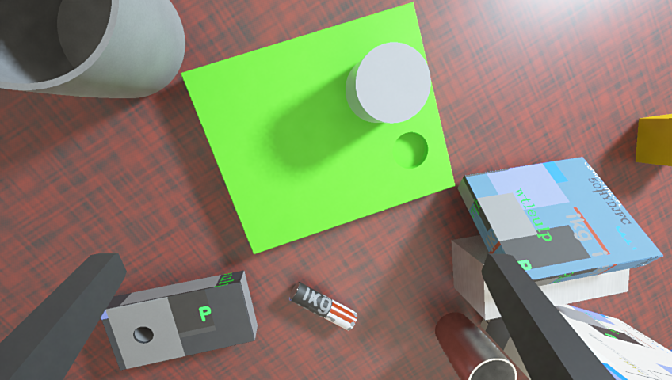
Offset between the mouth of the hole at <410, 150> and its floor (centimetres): 0.6
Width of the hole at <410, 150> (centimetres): 2.4
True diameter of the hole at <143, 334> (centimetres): 1.3
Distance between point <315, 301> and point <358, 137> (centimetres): 11.7
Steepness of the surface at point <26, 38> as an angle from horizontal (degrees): 88
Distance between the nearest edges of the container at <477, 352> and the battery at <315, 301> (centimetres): 6.8
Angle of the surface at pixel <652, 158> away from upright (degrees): 0
